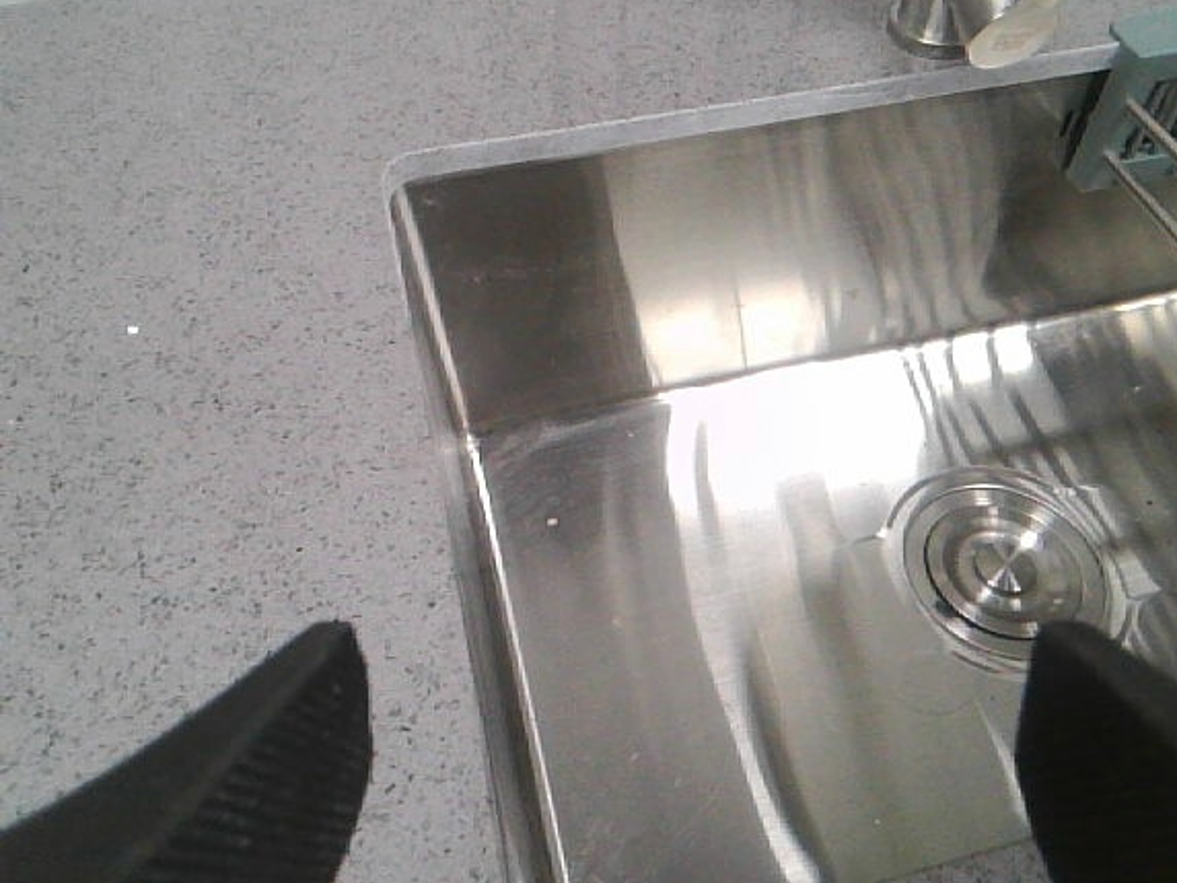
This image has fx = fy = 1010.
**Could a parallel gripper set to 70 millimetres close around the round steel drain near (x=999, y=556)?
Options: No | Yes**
No

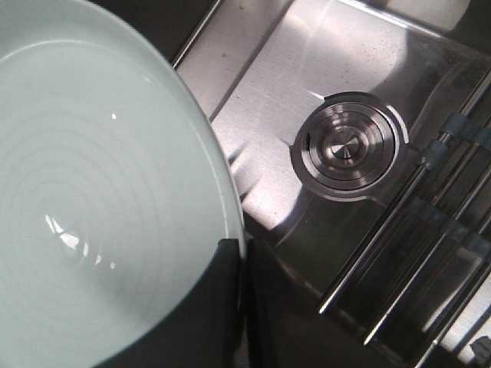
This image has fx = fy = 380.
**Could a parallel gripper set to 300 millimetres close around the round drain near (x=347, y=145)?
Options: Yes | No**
Yes

